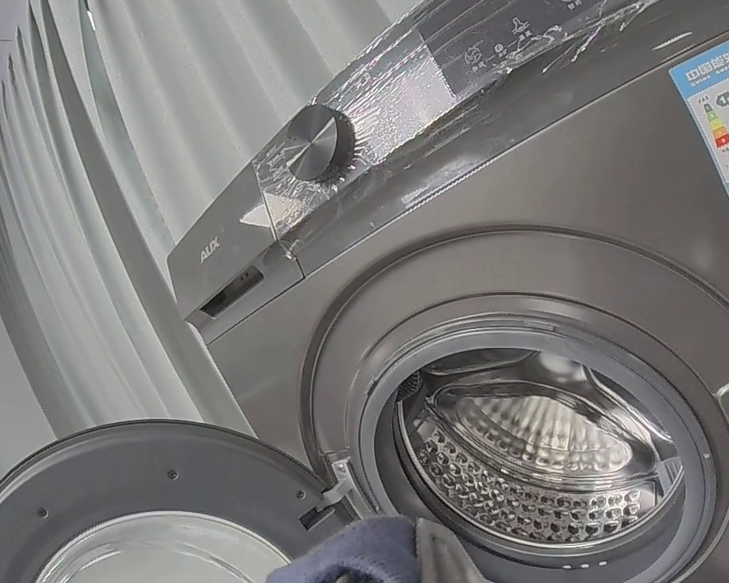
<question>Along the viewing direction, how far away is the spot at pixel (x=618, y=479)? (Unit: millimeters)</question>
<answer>520 millimeters</answer>
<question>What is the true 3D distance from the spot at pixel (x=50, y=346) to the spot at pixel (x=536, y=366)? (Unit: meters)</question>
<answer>2.627 meters</answer>
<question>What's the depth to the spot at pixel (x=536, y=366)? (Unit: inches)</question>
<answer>22.4 inches</answer>
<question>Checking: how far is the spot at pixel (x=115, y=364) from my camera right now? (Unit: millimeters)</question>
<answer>1632 millimeters</answer>
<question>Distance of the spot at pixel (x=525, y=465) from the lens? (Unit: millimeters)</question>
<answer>602 millimeters</answer>
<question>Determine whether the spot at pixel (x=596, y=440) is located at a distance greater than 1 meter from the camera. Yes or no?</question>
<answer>no</answer>
